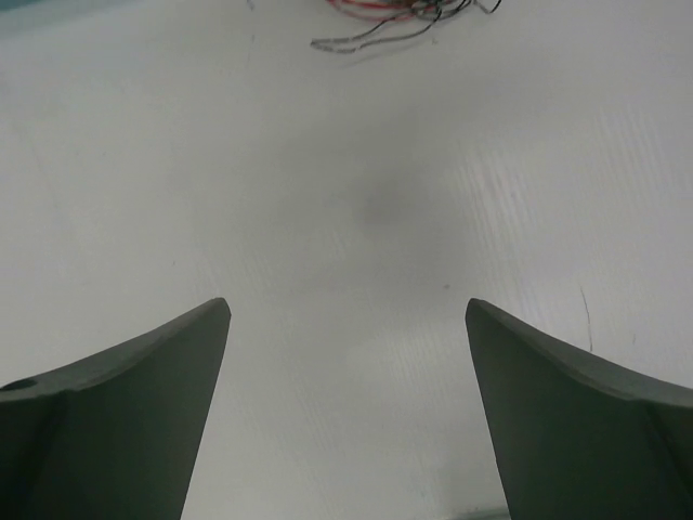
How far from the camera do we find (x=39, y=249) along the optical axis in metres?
0.36

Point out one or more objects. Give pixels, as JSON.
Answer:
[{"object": "cables", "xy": [395, 15]}]

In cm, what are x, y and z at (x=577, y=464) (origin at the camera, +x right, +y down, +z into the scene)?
(4.2, 3.8, 7.9)

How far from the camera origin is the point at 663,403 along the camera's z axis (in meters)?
0.06

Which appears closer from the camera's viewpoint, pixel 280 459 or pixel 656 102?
pixel 656 102

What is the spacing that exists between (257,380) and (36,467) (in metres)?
0.30

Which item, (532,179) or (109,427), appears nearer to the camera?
(109,427)

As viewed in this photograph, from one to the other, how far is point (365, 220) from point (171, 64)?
0.19m

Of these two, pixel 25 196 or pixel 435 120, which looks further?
pixel 25 196

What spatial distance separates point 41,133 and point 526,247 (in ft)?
1.30

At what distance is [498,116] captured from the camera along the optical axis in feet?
0.96

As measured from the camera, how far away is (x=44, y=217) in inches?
14.06

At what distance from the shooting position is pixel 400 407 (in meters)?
0.34

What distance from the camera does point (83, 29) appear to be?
12.82 inches

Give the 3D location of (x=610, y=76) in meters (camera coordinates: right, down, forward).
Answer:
(0.171, -0.123, 0.280)

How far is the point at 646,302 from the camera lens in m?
0.30

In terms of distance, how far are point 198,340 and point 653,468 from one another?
10.8 centimetres

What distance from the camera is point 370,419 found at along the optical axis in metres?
0.34
